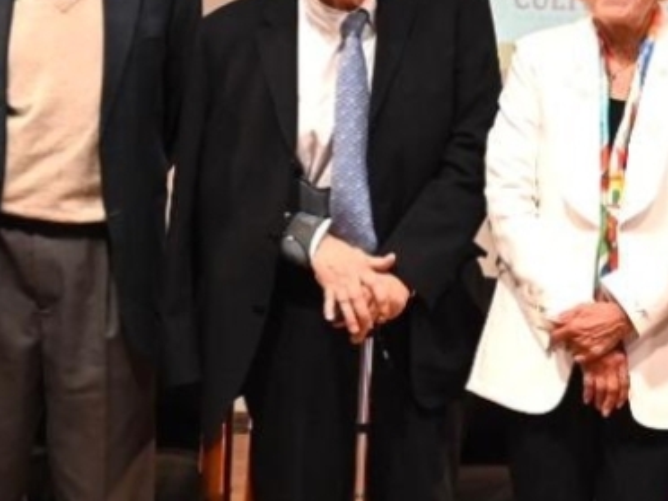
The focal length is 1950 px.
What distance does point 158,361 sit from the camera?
351cm

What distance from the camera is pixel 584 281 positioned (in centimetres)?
320

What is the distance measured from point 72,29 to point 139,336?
55 centimetres

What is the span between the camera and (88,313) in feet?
11.4

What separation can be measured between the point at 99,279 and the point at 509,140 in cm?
77

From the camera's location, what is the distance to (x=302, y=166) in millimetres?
3371

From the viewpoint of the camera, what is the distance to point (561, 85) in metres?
3.25

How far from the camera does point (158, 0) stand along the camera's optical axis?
350 cm

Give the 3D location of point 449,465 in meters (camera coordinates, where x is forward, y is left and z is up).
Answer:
(3.39, -0.20, -0.37)

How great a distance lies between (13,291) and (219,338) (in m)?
0.39

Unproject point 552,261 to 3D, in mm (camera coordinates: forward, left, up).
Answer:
(3208, -360, -18)

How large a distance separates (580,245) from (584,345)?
0.62ft

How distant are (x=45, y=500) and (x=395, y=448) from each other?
755mm

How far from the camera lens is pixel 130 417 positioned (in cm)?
353

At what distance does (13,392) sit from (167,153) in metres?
0.51

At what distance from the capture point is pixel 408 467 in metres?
3.35

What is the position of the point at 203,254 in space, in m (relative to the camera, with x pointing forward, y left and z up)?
(3.42, 0.23, -0.01)

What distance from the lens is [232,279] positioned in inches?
132
